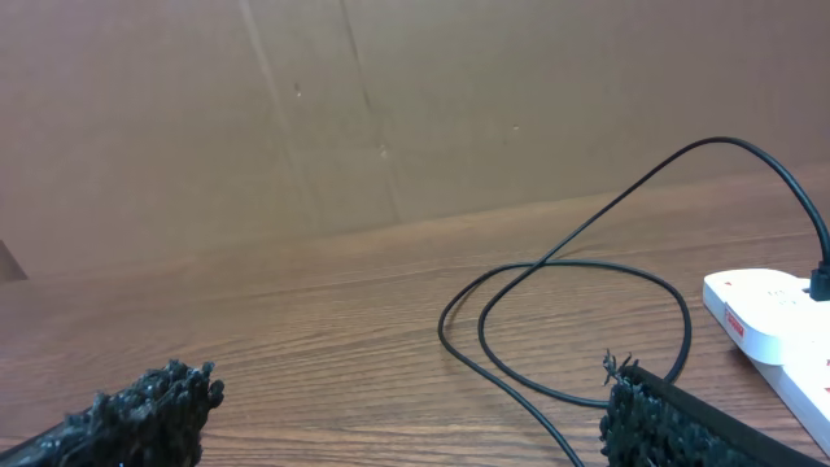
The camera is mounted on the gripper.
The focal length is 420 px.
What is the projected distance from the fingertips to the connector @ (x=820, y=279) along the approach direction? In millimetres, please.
About 144 millimetres along the axis.

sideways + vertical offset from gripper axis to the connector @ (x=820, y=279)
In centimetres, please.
It's 24.2 centimetres to the right and 5.8 centimetres down.

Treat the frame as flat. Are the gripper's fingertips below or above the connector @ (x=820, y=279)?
The gripper's fingertips appear below the connector @ (x=820, y=279) in the frame.

